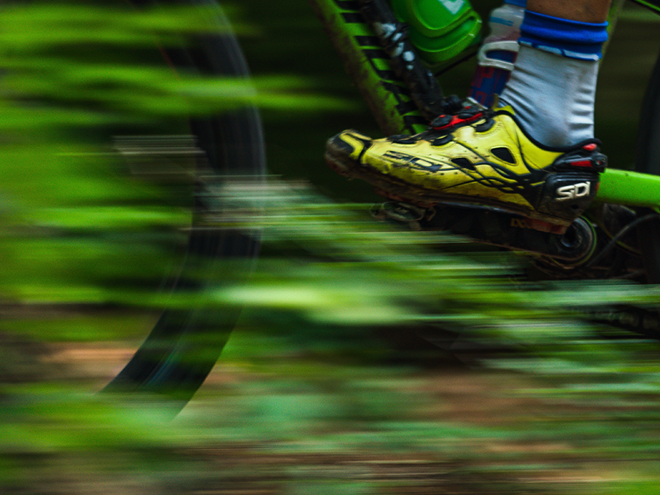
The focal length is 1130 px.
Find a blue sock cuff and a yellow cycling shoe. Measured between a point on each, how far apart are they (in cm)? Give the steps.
Blue sock cuff: pixel (563, 36), depth ≈ 114.2 cm
Yellow cycling shoe: pixel (476, 166), depth ≈ 114.5 cm
Offset across the image ≈ 15.8 cm
Depth offset = 114.5 − 114.2 = 0.3 cm
Total distance = √(offset across the image² + depth offset²) = √(15.8² + 0.3²) = 15.8 cm
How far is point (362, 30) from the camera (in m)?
1.21
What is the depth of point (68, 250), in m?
0.71
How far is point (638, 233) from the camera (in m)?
1.23
